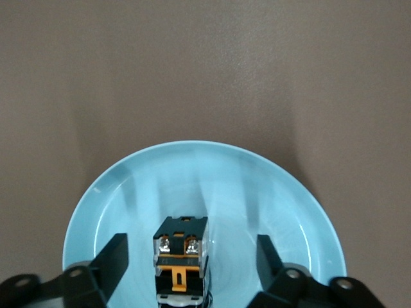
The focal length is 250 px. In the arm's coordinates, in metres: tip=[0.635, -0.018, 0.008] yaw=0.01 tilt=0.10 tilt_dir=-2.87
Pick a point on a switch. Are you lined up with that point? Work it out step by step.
Switch: at (182, 259)
Spot straight below the gripper: (191, 250)
Error right in the image ≈ -0.003 m
Error up in the image ≈ 0.005 m (as if seen from straight overhead; perspective puts the point's pixel below the landing spot)
Image right, in the arm's axes = (cos(yaw), sin(yaw)) = (cos(0.01), sin(0.01)) = (1.000, 0.010)
Image up, in the arm's axes = (-sin(yaw), cos(yaw)) = (-0.010, 1.000)
Move = error right × image right + error up × image up = -0.003 × (1.000, 0.010) + 0.005 × (-0.010, 1.000) = (-0.003, 0.005) m
Target = tip + move = (0.635, -0.018) + (-0.003, 0.005) = (0.632, -0.013) m
Distance to move = √((-0.003)² + 0.005²) = 0.006 m
Lined up (within 0.02 m)? 0.006 < 0.02, so yes
